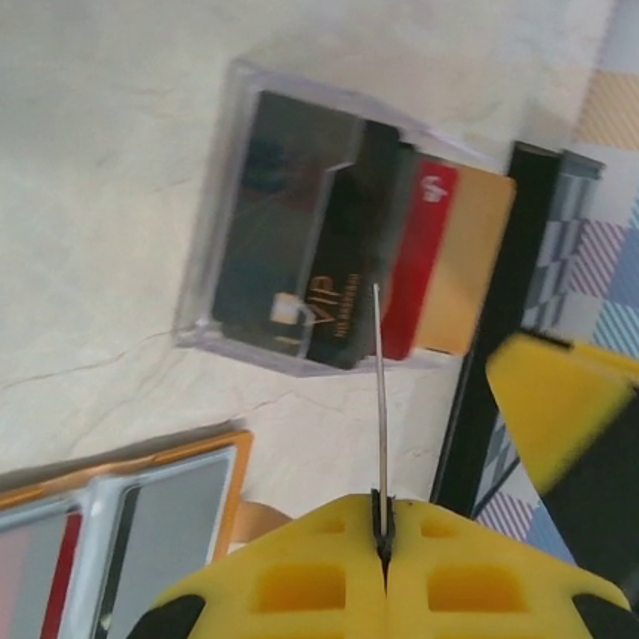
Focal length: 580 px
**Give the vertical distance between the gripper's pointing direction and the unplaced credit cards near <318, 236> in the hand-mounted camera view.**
0.4 cm up

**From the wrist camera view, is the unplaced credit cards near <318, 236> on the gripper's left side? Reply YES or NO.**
YES

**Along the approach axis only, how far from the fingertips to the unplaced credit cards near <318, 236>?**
13.3 cm

